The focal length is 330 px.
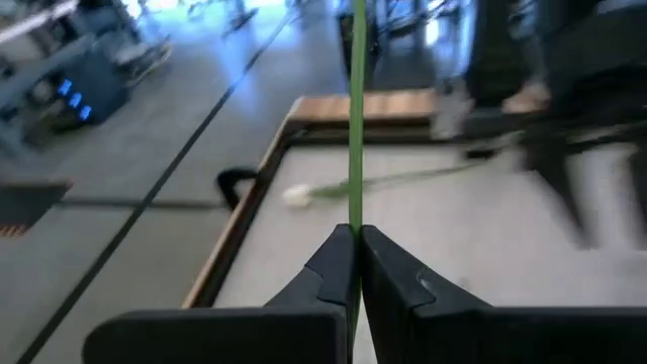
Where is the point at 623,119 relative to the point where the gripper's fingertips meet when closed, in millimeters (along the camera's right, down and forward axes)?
(186, -62, 105)

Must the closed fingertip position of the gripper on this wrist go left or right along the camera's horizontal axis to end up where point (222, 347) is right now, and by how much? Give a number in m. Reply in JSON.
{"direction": "left", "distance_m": 0.022}

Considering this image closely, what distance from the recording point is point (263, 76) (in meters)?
2.890

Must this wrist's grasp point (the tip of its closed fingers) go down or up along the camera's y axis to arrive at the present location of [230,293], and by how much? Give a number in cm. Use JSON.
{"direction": "down", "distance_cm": 12.5}

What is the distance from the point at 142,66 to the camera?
11.361ft

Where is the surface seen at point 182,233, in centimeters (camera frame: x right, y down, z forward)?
(-74.8, 25.0, 169.1)

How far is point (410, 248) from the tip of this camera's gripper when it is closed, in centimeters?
34.2

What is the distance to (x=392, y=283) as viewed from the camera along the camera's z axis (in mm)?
67

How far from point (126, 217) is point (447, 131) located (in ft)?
6.231

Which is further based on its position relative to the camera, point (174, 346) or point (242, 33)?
point (242, 33)

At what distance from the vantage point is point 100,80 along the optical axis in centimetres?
278.4

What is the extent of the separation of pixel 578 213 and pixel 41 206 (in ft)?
9.016

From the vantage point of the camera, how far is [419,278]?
6.9 cm

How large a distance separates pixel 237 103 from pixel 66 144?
4.747 ft

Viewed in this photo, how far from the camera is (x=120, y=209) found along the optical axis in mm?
1923

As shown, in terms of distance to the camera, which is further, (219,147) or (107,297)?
(219,147)

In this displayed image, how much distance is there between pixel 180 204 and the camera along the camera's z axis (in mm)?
1861

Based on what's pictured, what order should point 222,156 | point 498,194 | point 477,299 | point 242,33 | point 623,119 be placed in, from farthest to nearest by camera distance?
point 242,33 > point 222,156 > point 498,194 > point 623,119 > point 477,299

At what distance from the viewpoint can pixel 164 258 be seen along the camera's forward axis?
1595 millimetres

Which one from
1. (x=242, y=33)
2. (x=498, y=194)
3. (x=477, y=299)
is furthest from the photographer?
(x=242, y=33)

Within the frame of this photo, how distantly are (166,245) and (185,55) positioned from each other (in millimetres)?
2784

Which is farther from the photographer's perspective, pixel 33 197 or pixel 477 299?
pixel 33 197

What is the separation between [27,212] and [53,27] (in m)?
1.636

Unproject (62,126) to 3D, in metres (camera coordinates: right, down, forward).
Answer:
(-2.326, -0.510, 2.844)

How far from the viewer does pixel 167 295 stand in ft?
4.696

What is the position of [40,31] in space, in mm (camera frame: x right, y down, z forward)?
(-2313, -1239, 2623)

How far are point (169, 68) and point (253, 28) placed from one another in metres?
1.077
